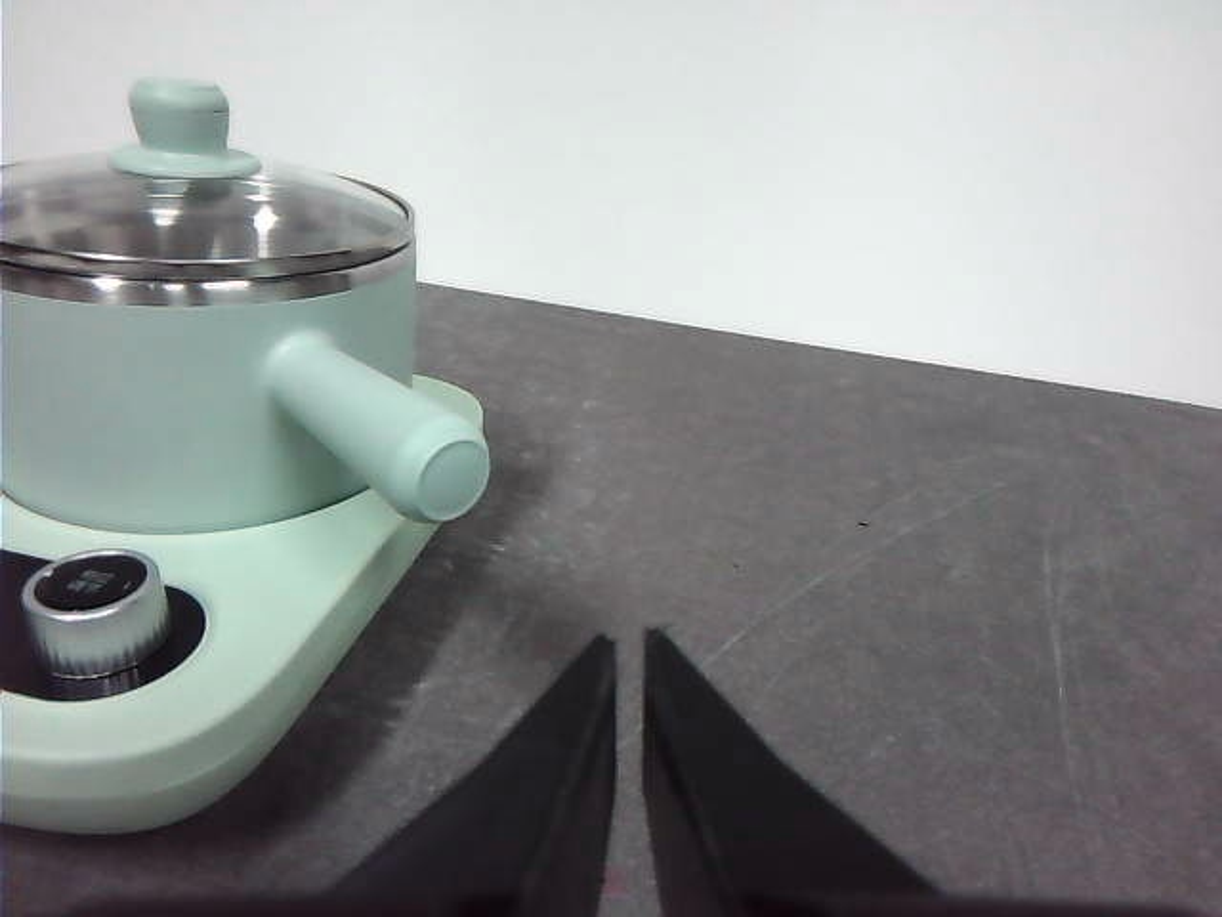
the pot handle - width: 29 mm
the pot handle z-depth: 241 mm
